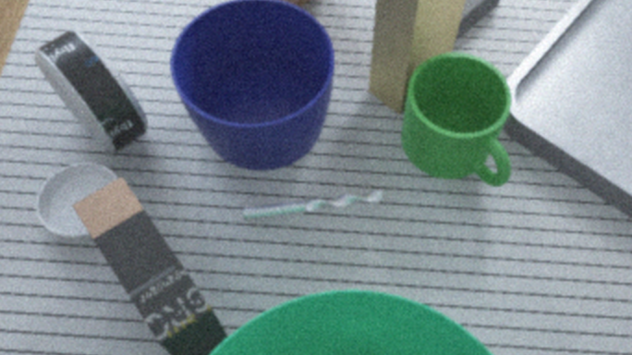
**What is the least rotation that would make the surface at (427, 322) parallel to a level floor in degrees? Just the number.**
87

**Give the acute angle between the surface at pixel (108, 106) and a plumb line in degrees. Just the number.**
33

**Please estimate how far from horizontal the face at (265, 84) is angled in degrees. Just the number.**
0

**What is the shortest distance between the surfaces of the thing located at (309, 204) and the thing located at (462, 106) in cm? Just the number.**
3.7

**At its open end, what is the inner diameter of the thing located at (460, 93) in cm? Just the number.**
6.6

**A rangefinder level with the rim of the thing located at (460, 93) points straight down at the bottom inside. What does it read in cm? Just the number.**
5.7

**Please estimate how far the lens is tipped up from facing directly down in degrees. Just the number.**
29

